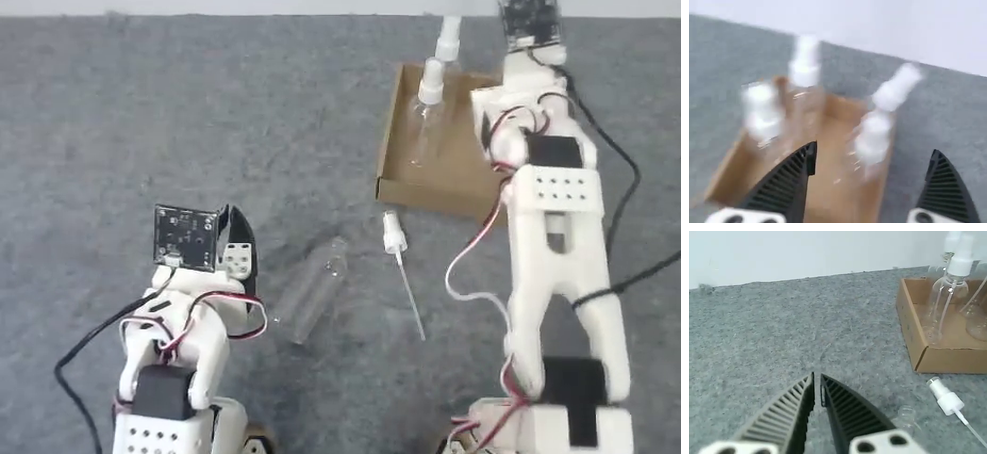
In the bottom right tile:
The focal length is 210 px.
Estimate the camera's range to the white wall located at x=805, y=249. I need it in cm. Tell me briefly.
Answer:
Looks like 51.1 centimetres.
I want to know how far the white wall located at x=805, y=249 is from the box located at x=921, y=353. I need it in cm. Tell me briefly.
Answer:
Close to 38.3 centimetres.
Camera-wise, the surface at x=919, y=384 or the surface at x=946, y=329, which is closer? Tell me briefly.
Answer:
the surface at x=919, y=384
does the surface at x=846, y=375 sit closer to the lens than the surface at x=912, y=256 does
Answer:
Yes
